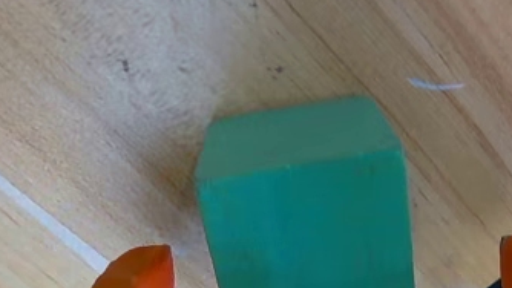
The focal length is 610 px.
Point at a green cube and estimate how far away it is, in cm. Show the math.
Position in the image: (299, 186)
Endpoints: (207, 236), (408, 203)
Span in the image = sqrt((408 - 207)^2 + (236 - 203)^2) = 204 px
True span ≈ 4.0 cm
Depth = focal length * true span / span in the image = 610 * 4.0 / 204 = 12.0 cm
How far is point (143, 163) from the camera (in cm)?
15.4
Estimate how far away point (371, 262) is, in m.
0.124
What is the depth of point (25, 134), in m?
0.148
